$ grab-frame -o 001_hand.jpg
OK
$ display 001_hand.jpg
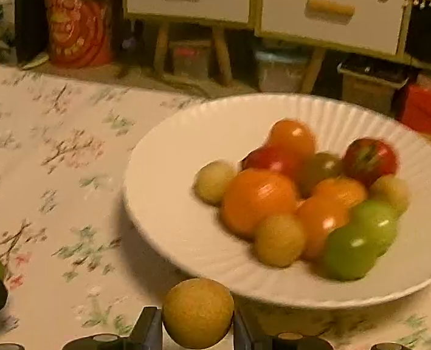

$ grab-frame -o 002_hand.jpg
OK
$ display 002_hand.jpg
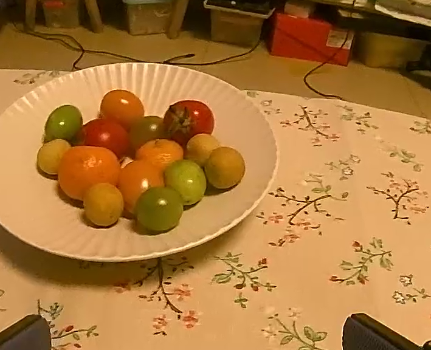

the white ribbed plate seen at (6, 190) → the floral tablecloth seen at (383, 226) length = 270 millimetres
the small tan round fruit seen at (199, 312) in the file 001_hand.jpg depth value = 133 millimetres
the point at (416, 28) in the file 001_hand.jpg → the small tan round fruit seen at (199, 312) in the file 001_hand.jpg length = 1105 millimetres
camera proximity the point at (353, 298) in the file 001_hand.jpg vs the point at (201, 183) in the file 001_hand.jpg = the point at (353, 298) in the file 001_hand.jpg
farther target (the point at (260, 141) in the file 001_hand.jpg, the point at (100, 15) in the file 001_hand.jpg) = the point at (100, 15) in the file 001_hand.jpg
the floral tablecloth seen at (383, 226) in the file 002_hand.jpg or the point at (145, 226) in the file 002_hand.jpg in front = the point at (145, 226) in the file 002_hand.jpg
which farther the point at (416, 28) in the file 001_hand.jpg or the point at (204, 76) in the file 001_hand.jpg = the point at (204, 76) in the file 001_hand.jpg
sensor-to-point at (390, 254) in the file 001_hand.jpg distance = 235 millimetres
